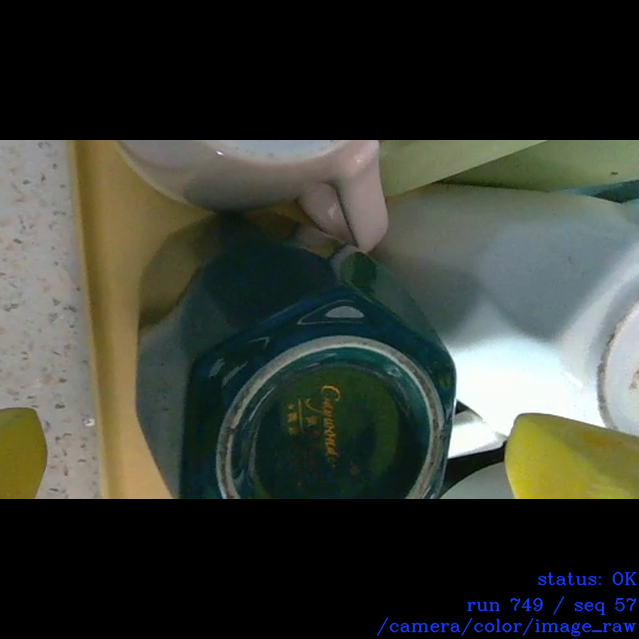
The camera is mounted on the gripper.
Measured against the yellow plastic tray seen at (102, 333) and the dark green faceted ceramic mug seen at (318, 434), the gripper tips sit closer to the dark green faceted ceramic mug.
